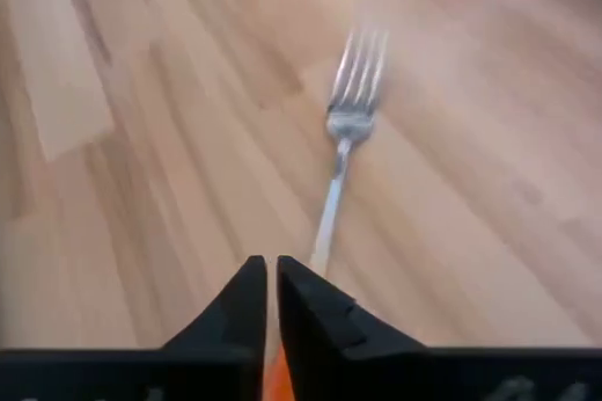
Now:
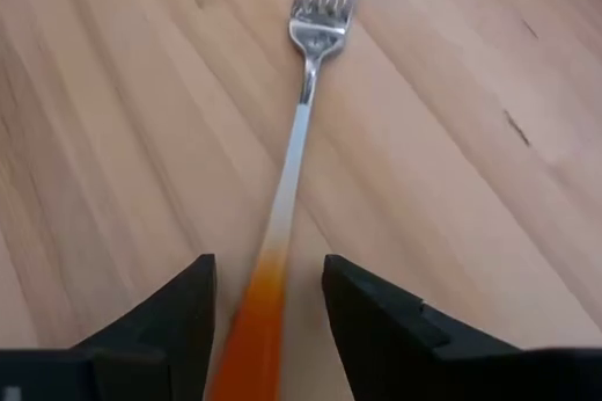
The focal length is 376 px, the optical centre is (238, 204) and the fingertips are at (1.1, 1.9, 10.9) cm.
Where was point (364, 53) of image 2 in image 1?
[387, 137]
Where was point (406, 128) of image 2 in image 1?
[423, 194]
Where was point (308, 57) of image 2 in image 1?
[341, 144]
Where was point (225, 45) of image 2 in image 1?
[278, 138]
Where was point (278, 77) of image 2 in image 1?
[317, 159]
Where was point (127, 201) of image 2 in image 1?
[204, 251]
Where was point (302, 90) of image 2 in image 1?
[336, 169]
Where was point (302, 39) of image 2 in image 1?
[336, 131]
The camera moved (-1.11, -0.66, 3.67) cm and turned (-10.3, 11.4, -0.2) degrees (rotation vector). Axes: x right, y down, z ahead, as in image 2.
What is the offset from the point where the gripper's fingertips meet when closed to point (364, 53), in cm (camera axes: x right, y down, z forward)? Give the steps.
Match in image 1: (387, 137)
Lens distortion: small
With the camera's turn undone = (387, 137) rotated by (10.3, -11.4, 0.2) degrees = (311, 70)
Shift in x = 311 - 364 = -53 px
Pixels from centre = 311 - 238 = 73 px
Depth = (focal length * move right - pixels from centre * move ahead) / shift = (376 * (-1.11) - 73 * 3.67) / (-53) = (-417.36 - 267.91) / (-53) = -685.27 / (-53) = 12.9 cm
Right of the camera = (x - centre x) * depth / focal length = (364 - 238) * 12.9 / 376 = 4.3 cm
Down from the camera = (y - centre y) * depth / focal length = (53 - 204) * 12.9 / 376 = -5.2 cm
From the fingertips = (right, down, depth) - fingertips = (4.3, -5.2, 12.9) - (1.1, 1.9, 10.9) = (3.2, -7.1, 2.0) cm
Between the fingers? no
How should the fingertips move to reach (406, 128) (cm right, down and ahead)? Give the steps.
Match in image 1: (423, 194)
Lens distortion: small
With the camera's turn undone = (423, 194) rotated by (10.3, -11.4, 0.2) degrees = (340, 129)
Shift in x = 340 - 406 = -66 px
Pixels from centre = 340 - 238 = 102 px
Depth = (focal length * move right - pixels from centre * move ahead) / shift = (376 * (-1.11) - 102 * 3.67) / (-66) = (-417.36 - 374.34) / (-66) = -791.7 / (-66) = 12.0 cm
Right of the camera = (x - centre x) * depth / focal length = (406 - 238) * 12.0 / 376 = 5.4 cm
Down from the camera = (y - centre y) * depth / focal length = (128 - 204) * 12.0 / 376 = -2.4 cm
From the fingertips = (right, down, depth) - fingertips = (5.4, -2.4, 12.0) - (1.1, 1.9, 10.9) = (4.3, -4.3, 1.1) cm
Between the fingers? no
